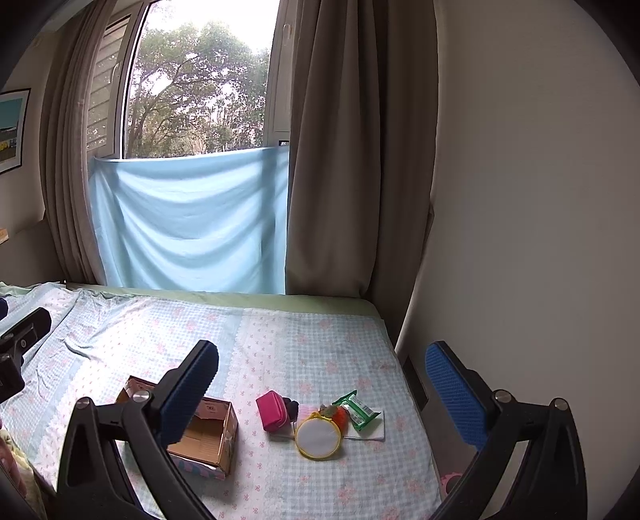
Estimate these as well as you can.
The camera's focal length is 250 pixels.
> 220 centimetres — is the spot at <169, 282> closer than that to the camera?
Yes
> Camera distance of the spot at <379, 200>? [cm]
90.6 centimetres
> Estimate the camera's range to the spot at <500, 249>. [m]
0.514 metres
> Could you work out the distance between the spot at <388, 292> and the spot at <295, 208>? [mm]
531 millimetres
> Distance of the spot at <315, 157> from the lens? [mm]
818 millimetres
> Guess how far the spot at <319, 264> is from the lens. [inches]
40.1 inches
